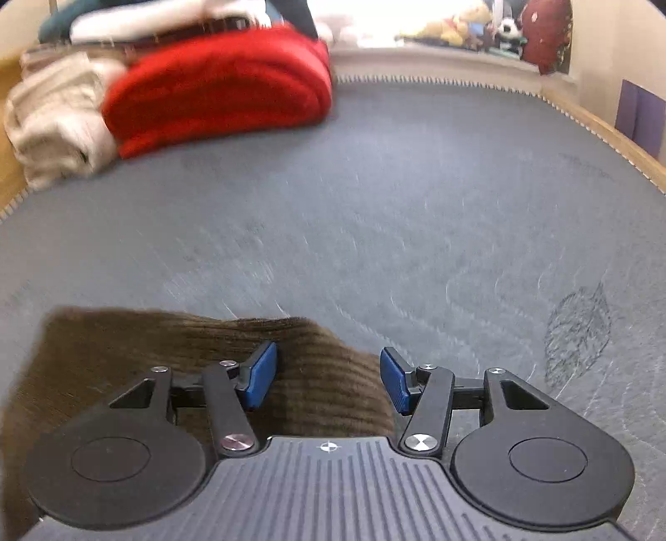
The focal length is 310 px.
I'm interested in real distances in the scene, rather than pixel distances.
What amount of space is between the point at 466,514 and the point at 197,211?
51.2 cm

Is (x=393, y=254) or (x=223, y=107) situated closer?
(x=393, y=254)

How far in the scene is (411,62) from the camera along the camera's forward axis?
0.971 meters

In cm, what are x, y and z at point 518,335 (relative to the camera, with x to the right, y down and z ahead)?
(18.0, 5.2, 25.7)

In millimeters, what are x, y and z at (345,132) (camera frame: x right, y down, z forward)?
(30, -325, 621)

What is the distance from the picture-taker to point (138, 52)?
0.554 meters

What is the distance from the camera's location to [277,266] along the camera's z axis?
35.1 centimetres

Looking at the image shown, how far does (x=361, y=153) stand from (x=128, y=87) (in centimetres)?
61.3

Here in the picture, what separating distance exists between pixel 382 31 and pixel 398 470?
159.6 centimetres

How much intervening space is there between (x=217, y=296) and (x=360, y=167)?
32.5 cm

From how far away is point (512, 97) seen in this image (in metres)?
0.871

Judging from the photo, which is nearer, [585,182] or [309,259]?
[309,259]

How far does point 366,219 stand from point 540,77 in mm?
1256

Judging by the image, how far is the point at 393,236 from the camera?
0.367 meters

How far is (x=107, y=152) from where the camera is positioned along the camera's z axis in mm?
650

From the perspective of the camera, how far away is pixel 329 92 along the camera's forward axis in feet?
2.093

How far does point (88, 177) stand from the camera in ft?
2.221

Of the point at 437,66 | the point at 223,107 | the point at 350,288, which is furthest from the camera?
the point at 437,66

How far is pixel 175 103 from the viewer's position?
595 mm

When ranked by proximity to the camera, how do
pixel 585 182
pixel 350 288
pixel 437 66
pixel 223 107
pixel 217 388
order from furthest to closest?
pixel 437 66, pixel 223 107, pixel 585 182, pixel 350 288, pixel 217 388

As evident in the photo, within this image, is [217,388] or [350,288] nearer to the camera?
[217,388]

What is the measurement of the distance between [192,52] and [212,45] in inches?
1.96

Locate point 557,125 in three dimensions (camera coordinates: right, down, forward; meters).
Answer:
(0.710, -0.488, 0.687)
